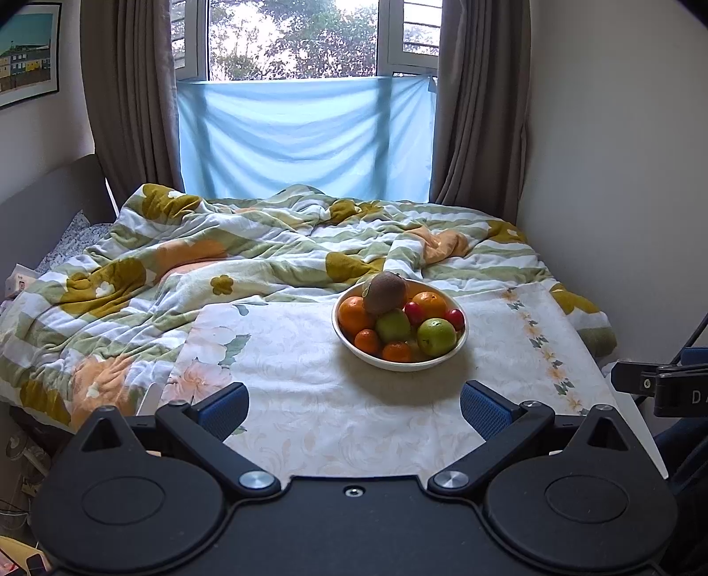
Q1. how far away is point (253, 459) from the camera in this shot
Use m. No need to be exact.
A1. about 0.3m

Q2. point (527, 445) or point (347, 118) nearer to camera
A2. point (527, 445)

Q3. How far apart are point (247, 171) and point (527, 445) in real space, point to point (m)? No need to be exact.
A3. about 1.7m

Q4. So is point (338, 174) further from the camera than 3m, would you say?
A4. no

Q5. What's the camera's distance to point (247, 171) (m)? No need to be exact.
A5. about 1.5m

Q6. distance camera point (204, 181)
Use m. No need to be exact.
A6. about 1.5m

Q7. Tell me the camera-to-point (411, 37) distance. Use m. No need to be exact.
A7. about 1.2m

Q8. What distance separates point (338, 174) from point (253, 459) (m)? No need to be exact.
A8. about 1.5m

